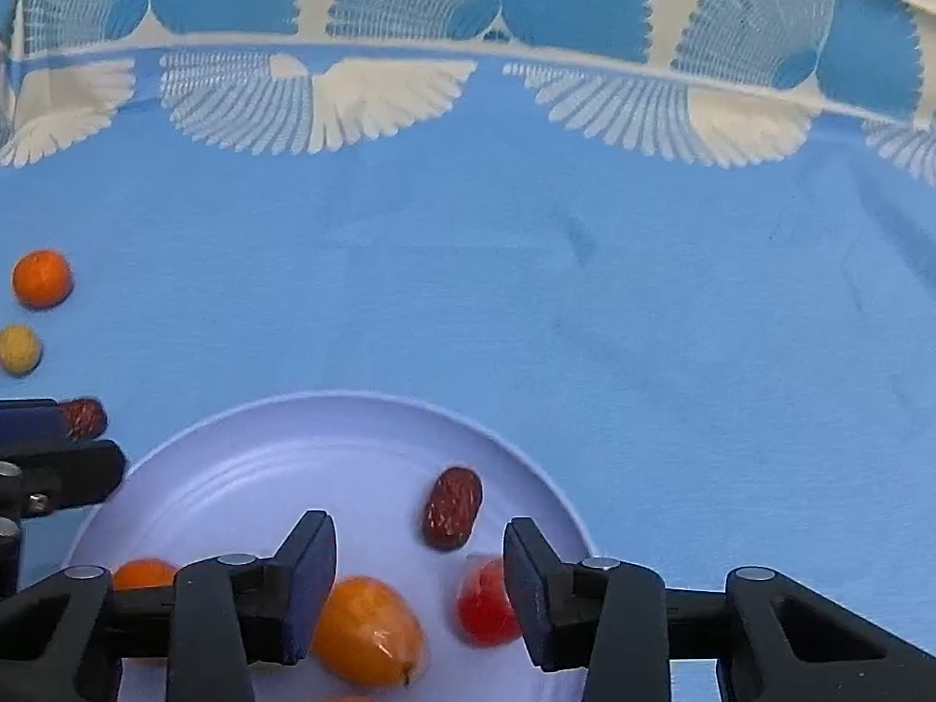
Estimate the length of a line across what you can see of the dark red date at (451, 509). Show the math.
True size ≈ 3.3 cm
Edge pixels: (438, 549), (465, 468)
Size in the image = √((465 - 438)² + (549 - 468)²) = 85 px
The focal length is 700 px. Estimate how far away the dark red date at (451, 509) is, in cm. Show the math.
Depth = focal length × true size / size in the image = 700 × 3.3 / 85 = 27.2 cm
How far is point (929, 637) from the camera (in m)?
0.218
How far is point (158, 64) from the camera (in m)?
0.549
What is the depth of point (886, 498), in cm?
26.9
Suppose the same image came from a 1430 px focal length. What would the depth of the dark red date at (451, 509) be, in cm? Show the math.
Depth = focal length × true size / size in the image = 1430 × 3.3 / 85 = 55.5 cm
